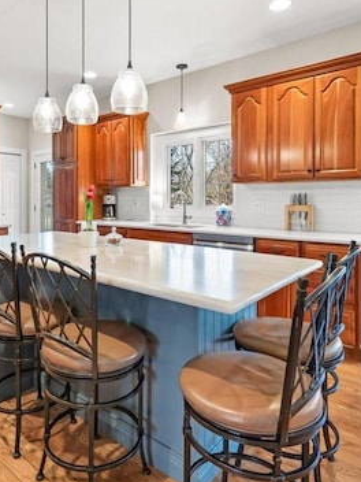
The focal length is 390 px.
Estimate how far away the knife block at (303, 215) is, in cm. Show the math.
Edge pixels: (284, 218), (315, 218)
Physical size ≈ 28.9 cm
Size in the image = 315 - 284 = 31 px
Depth = focal length × physical size / size in the image = 390 × 28.9 / 31 = 363.6 cm
